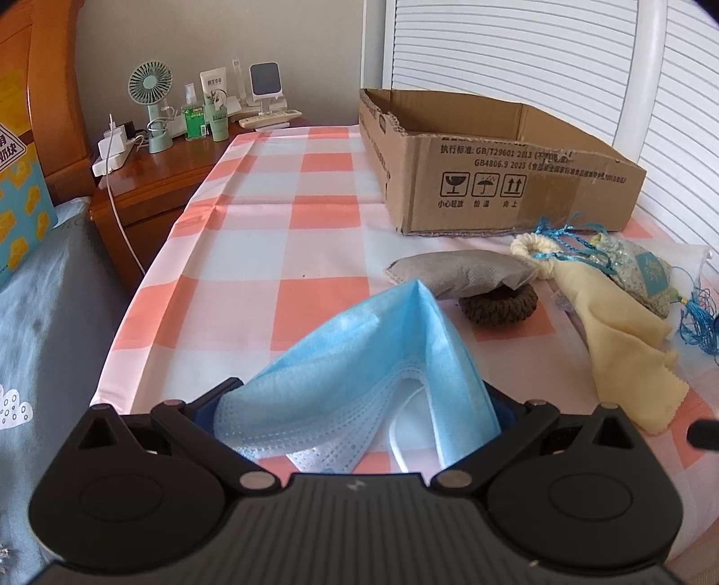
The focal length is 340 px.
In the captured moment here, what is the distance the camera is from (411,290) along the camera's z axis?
12.2cm

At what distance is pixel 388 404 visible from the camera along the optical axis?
13.8 centimetres

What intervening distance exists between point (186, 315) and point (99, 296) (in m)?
0.407

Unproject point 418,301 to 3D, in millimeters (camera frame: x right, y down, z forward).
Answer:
(24, 0, 124)

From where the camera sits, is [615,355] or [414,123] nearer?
[615,355]

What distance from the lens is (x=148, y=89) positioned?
502 millimetres

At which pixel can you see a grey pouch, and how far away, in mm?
[463,270], 168 mm

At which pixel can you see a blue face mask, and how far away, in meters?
(359, 361), 0.115 meters

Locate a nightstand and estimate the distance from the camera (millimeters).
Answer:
(179, 154), 559 millimeters

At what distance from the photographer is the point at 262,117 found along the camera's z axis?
61.8 centimetres

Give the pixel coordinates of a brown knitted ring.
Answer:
(499, 307)

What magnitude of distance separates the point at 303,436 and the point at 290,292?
0.354 ft

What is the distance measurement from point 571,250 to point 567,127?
0.783ft

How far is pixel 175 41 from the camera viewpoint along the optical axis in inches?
22.49

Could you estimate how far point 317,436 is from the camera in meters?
0.114

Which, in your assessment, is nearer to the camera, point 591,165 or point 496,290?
point 496,290

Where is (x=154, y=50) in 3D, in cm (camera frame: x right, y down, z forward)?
(-51.6, -64.8, 55.7)

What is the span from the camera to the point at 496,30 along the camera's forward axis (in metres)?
0.486

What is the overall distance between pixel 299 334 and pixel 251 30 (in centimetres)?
92.4

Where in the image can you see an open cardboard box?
(503, 175)

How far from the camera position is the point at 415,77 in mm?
779
